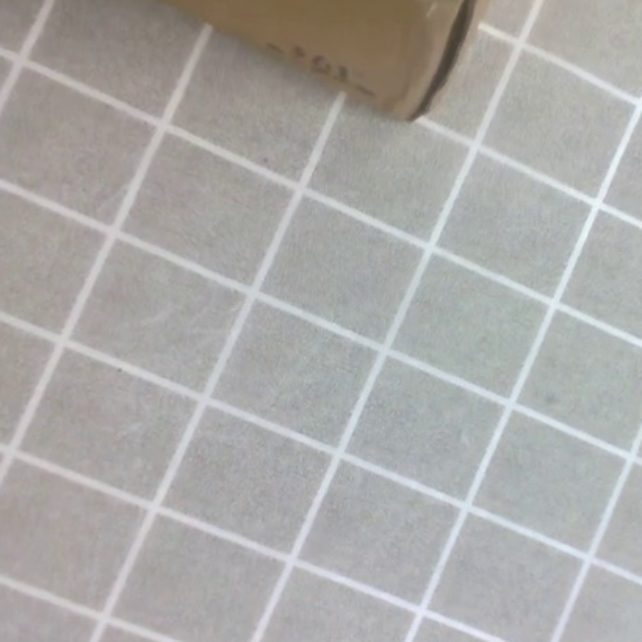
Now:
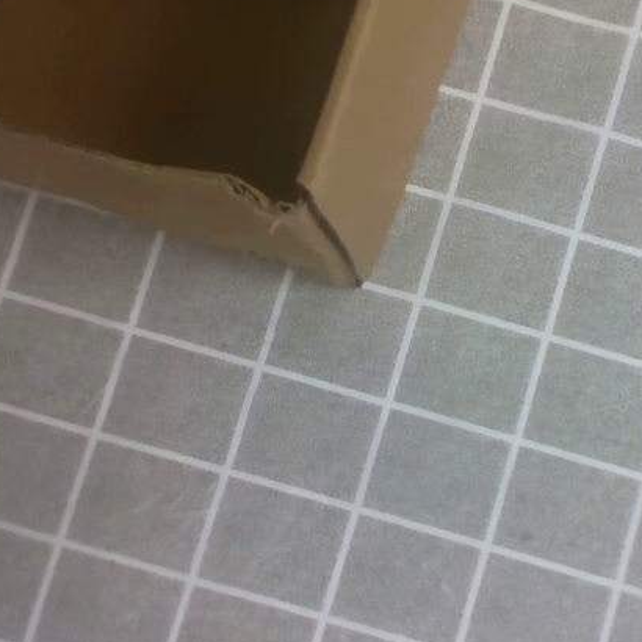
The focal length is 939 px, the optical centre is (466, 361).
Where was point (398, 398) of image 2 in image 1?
[441, 243]
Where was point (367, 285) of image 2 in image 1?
[423, 121]
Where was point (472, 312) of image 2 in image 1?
[526, 167]
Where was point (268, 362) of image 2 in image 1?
[310, 185]
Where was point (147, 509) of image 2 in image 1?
[164, 320]
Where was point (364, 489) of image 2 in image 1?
[395, 330]
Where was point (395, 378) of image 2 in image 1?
[441, 222]
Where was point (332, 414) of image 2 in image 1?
[371, 250]
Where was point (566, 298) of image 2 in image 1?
[621, 168]
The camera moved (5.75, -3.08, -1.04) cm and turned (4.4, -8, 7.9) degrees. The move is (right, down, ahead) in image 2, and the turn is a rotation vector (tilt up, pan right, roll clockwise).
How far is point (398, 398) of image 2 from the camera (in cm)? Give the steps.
Match in image 1: (441, 243)
Lens distortion: small
With the camera's turn undone = (441, 243) rotated by (-4.4, 8, -7.9) degrees = (561, 311)
Parallax in x = 561 - 398 = 163 px
Pixels from centre = 561 - 466 = 95 px
Depth = (focal length * move right - pixels from centre * move ahead) / parallax = (939 * 5.75 - 95 * (-1.04)) / 163 = (5399.25 - (-98.8)) / 163 = 5498.05 / 163 = 33.7 cm
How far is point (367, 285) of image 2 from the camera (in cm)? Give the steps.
Match in image 1: (423, 121)
Lens distortion: small
With the camera's turn undone = (423, 121) rotated by (-4.4, 8, -7.9) degrees = (526, 195)
Parallax in x = 526 - 367 = 159 px
Pixels from centre = 526 - 466 = 60 px
Depth = (focal length * move right - pixels from centre * move ahead) / parallax = (939 * 5.75 - 60 * (-1.04)) / 159 = (5399.25 - (-62.4)) / 159 = 5461.65 / 159 = 34.3 cm
